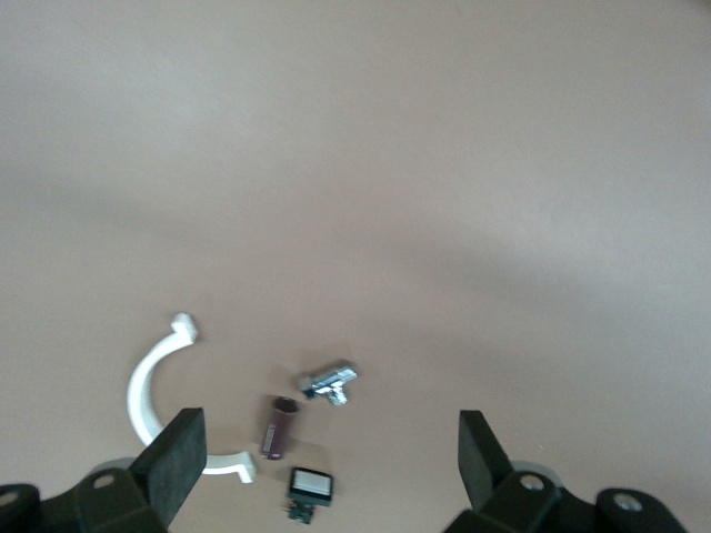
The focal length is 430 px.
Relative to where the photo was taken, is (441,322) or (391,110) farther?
(441,322)

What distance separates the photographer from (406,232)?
1.457ft

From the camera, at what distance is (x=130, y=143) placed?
1.343ft

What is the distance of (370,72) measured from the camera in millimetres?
408

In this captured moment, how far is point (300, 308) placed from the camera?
17.91 inches

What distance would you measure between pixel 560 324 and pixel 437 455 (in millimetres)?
208

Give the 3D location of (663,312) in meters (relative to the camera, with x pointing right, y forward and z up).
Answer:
(0.344, 0.481, -0.047)

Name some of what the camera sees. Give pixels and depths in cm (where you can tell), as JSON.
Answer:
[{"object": "white C-shaped ring", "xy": [143, 390]}, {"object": "display module", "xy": [311, 486], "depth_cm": 47.6}, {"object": "dark cylinder", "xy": [280, 428], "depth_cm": 45.4}]

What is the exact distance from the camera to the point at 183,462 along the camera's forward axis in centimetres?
13.4

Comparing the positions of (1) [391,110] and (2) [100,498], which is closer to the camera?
(2) [100,498]

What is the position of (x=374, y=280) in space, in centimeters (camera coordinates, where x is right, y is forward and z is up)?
(1.7, 45.3, -1.0)

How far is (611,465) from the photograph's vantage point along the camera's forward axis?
522mm

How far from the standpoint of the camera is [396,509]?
0.52m

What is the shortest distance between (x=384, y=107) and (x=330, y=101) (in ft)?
0.17

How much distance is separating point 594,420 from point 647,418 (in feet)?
0.21

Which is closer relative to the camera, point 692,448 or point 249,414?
point 249,414

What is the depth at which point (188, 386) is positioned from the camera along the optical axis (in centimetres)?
46.8

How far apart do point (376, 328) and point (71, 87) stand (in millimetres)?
374
